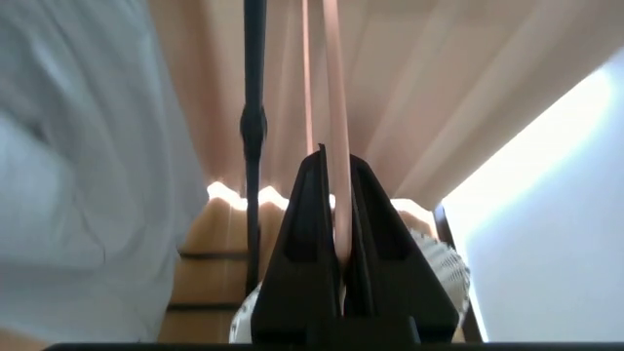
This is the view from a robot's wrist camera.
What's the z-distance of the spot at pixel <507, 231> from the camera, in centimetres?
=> Estimated at 87.0 centimetres.
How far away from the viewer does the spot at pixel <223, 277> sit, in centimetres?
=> 99.1 centimetres or so.
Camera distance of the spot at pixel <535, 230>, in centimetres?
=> Estimated at 78.8 centimetres.
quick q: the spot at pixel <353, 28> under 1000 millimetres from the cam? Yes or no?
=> yes
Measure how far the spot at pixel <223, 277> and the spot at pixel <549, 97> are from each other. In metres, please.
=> Roughly 0.975 metres in a straight line.
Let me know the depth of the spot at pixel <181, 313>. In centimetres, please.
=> Looks like 92.2 centimetres.
